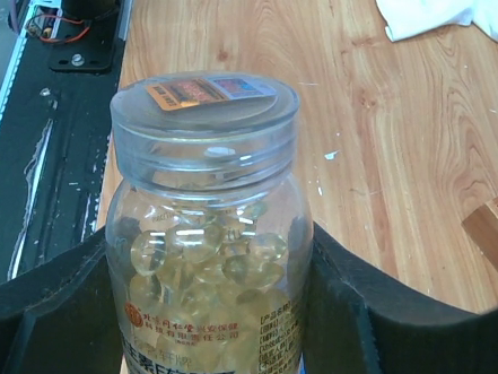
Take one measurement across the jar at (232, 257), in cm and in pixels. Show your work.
True span ≈ 4.4 cm
Opposite edges: (108, 257), (308, 257)
Span in pixels = 308 - 108 = 200 px
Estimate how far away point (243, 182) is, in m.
0.082
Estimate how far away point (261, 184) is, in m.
0.084
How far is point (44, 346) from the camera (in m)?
0.073
